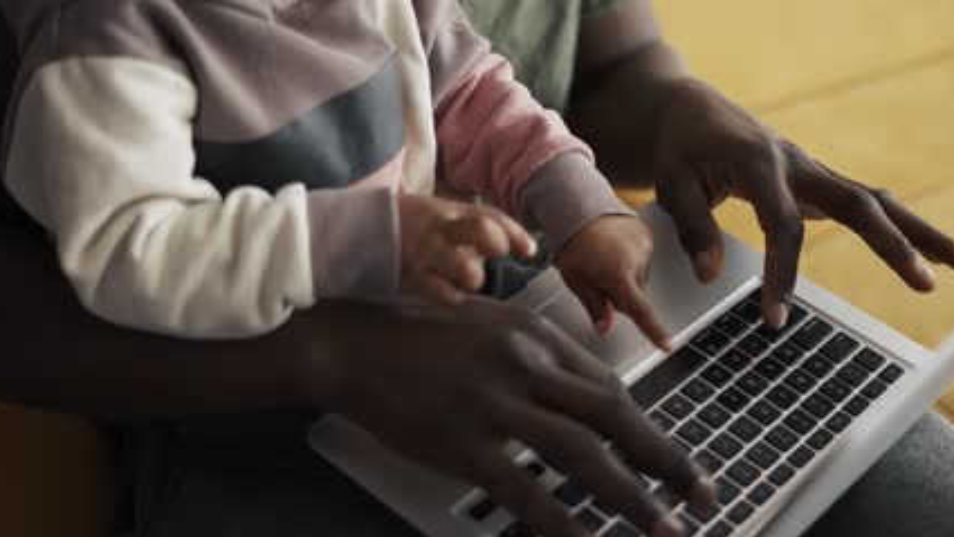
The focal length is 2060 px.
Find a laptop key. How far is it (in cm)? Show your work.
Position in the image: (665, 376)
Endpoints: (636, 401), (696, 351)
Size in pixels = sqrt((696 - 636)^2 + (401 - 351)^2) = 78 px
Physical size: about 4.4 cm
Distance = focal length * physical size / size in pixels = 2060 * 4.4 / 78 = 116.2 cm
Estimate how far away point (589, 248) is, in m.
1.148
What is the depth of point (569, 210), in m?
1.171
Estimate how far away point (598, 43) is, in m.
1.411
